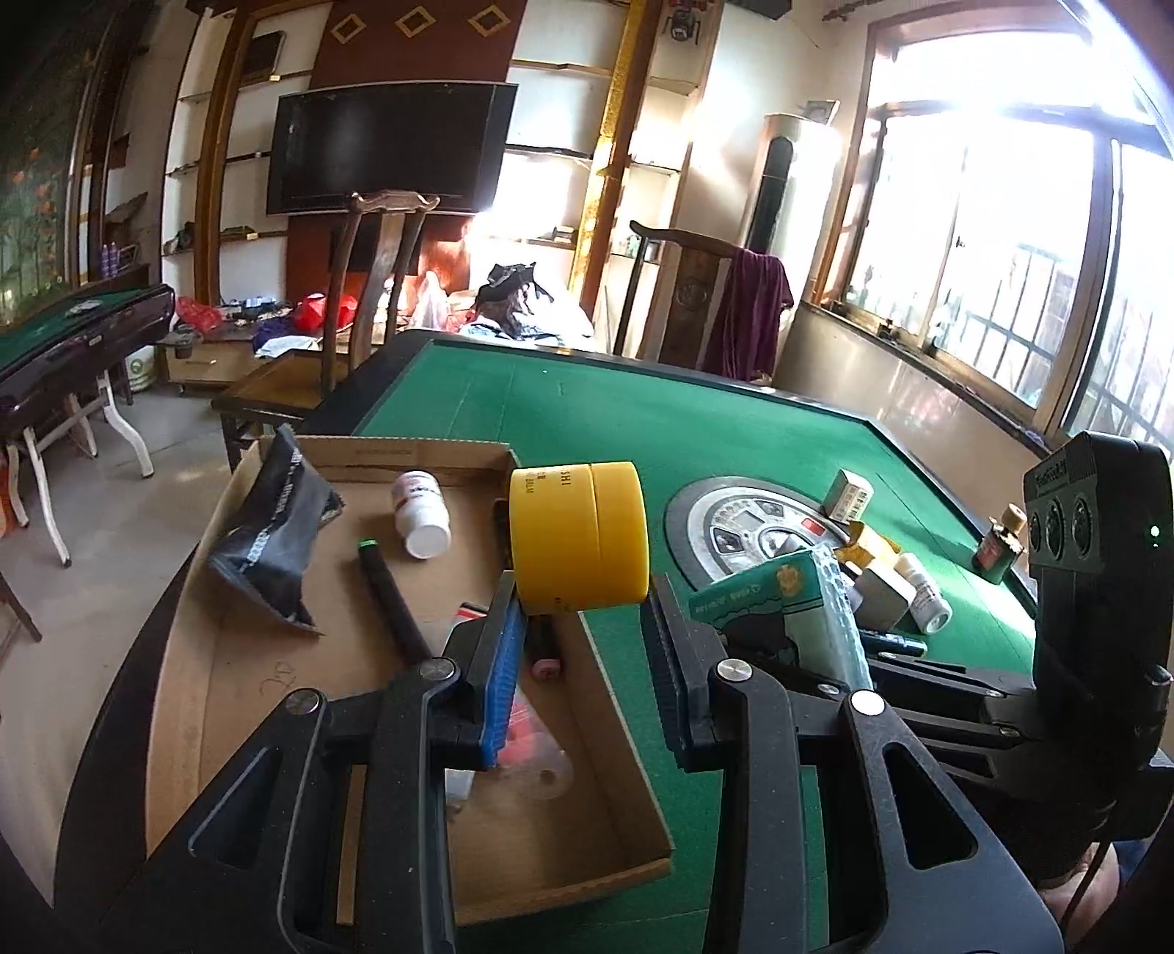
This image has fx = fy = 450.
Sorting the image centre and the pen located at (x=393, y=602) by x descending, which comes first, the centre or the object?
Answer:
the centre
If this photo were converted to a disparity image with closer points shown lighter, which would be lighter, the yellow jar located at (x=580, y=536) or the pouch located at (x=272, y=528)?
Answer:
the yellow jar
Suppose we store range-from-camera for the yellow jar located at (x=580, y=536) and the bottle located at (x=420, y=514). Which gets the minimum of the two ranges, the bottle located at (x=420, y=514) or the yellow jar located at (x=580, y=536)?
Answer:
the yellow jar
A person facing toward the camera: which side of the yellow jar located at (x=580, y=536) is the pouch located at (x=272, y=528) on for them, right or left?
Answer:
right
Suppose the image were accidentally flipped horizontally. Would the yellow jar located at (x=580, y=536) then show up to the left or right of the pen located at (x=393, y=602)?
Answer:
left
